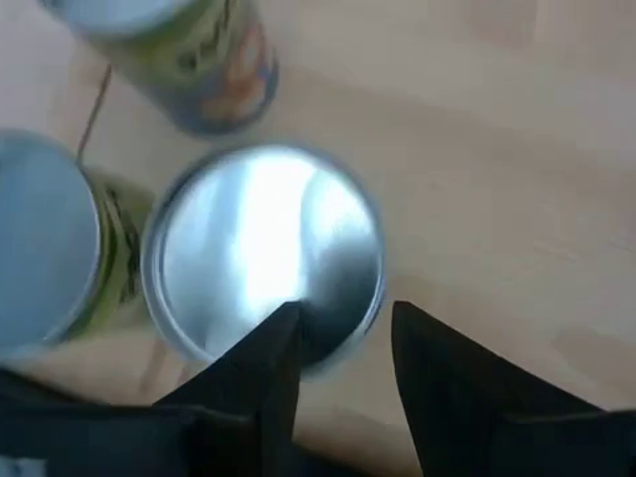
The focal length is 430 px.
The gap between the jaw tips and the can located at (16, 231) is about 9.8 cm.
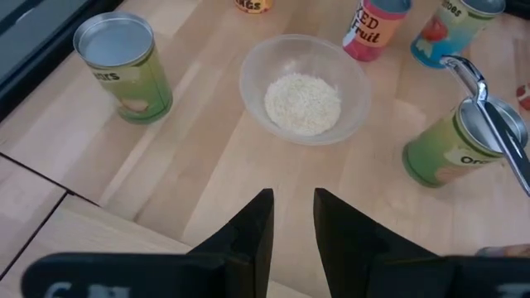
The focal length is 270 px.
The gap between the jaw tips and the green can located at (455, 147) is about 23.7 cm.
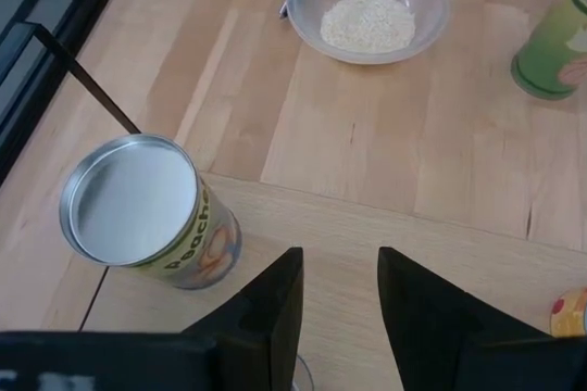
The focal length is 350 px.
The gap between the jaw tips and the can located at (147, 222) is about 10.5 cm.
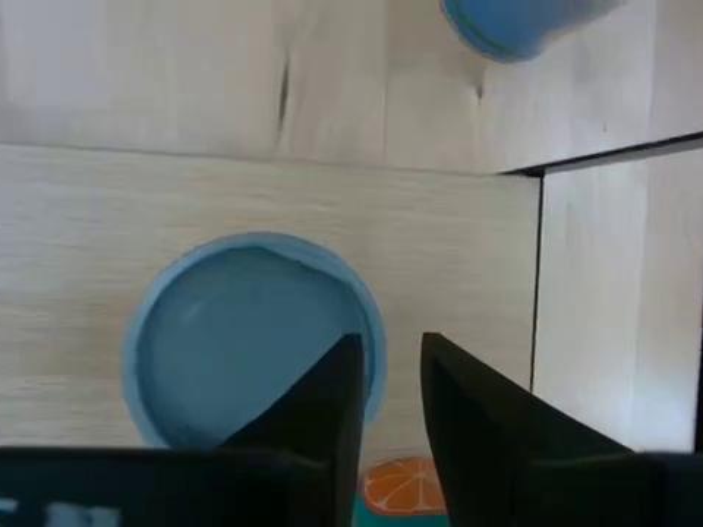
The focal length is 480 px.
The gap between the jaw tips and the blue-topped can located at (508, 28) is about 14.9 cm.
